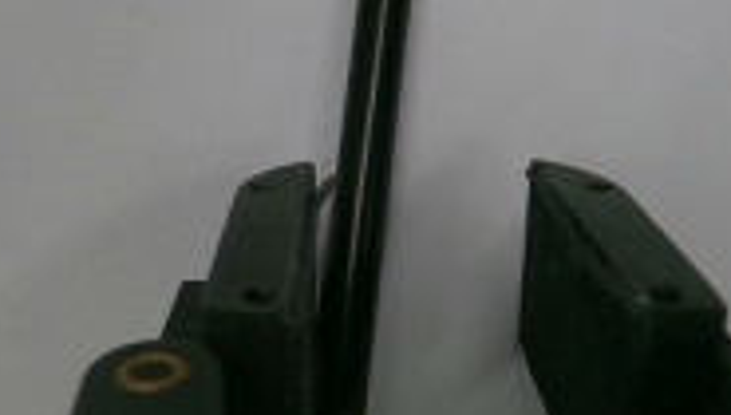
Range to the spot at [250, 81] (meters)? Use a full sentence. Seen from the camera, the spot at [250, 81] lies at a depth of 0.121m.
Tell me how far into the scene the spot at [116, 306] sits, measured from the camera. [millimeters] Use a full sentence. The spot at [116, 306] is at a depth of 115mm.
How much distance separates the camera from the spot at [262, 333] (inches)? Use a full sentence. The estimated depth of the spot at [262, 333] from the camera is 2.8in.
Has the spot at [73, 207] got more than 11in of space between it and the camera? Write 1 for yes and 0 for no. 0
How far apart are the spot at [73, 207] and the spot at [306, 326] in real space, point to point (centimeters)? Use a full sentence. The distance separating the spot at [73, 207] and the spot at [306, 326] is roughly 5.0cm.
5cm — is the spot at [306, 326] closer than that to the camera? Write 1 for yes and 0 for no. 0
